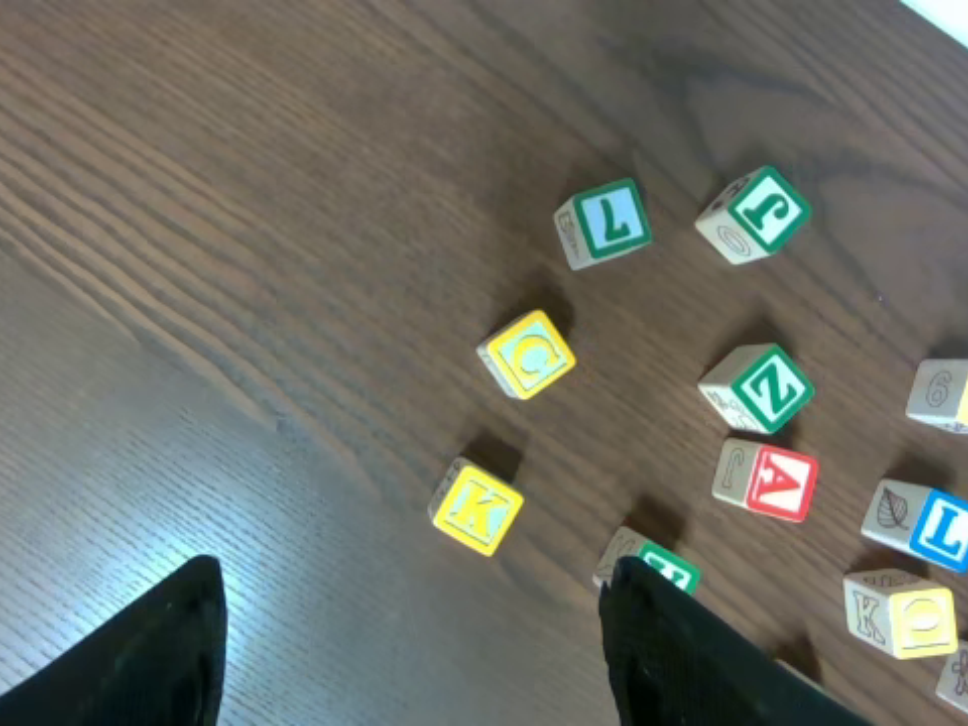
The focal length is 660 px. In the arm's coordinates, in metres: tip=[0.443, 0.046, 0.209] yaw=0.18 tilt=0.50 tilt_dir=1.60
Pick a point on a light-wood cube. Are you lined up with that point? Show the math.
Light-wood cube: pixel (966, 400)
Spot straight below the gripper: (369, 453)
Gap right in the image ≈ 0.269 m
Gap up in the image ≈ 0.027 m
Image right, in the arm's axes = (cos(yaw), sin(yaw)) = (cos(0.18), sin(0.18)) = (0.984, 0.179)
Image up, in the arm's axes = (-sin(yaw), cos(yaw)) = (-0.179, 0.984)
Move = gap right · image right + gap up · image up = 0.269 · (0.984, 0.179) + 0.027 · (-0.179, 0.984) = (0.260, 0.075) m
Target = tip + move = (0.443, 0.046) + (0.260, 0.075) = (0.703, 0.121) m
Length of the move = √(0.260² + 0.075²) = 0.271 m
Lined up (within 0.02 m)? 0.271 ≥ 0.02, so no
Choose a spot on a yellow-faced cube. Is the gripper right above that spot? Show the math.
Yellow-faced cube: pixel (529, 355)
Spot straight below the gripper: (369, 453)
Gap right in the image ≈ 0.068 m
Gap up in the image ≈ 0.046 m
Image right, in the arm's axes = (cos(yaw), sin(yaw)) = (cos(0.18), sin(0.18)) = (0.984, 0.179)
Image up, in the arm's axes = (-sin(yaw), cos(yaw)) = (-0.179, 0.984)
Move = gap right · image right + gap up · image up = 0.068 · (0.984, 0.179) + 0.046 · (-0.179, 0.984) = (0.059, 0.057) m
Target = tip + move = (0.443, 0.046) + (0.059, 0.057) = (0.502, 0.103) m
Length of the move = √(0.059² + 0.057²) = 0.082 m
Lined up (within 0.02 m)? 0.082 ≥ 0.02, so no
